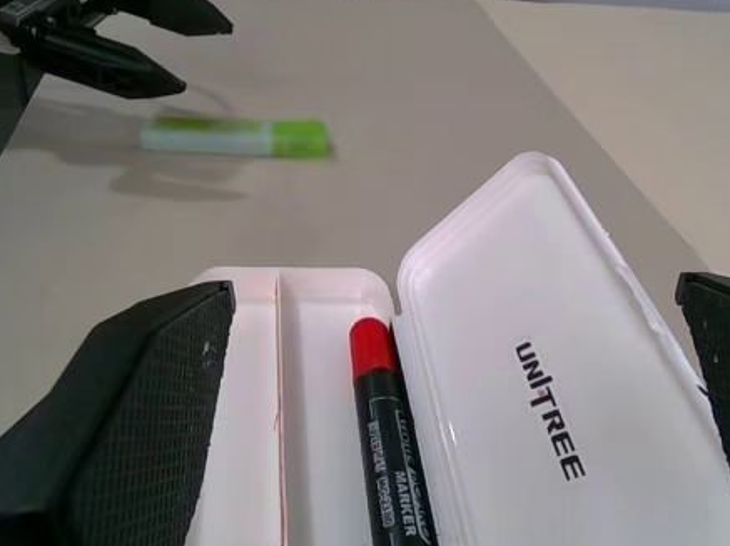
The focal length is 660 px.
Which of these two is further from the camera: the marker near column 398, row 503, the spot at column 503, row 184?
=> The spot at column 503, row 184
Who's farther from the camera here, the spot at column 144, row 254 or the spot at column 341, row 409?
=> The spot at column 144, row 254
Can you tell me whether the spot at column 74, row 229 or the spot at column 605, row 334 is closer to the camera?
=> The spot at column 605, row 334
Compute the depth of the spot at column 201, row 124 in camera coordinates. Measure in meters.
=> Approx. 0.411 metres
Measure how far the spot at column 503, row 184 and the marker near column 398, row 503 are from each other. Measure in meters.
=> Approx. 0.134 metres
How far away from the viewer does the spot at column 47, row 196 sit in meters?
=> Approx. 0.367 metres
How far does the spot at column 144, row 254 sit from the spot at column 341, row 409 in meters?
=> Approx. 0.137 metres
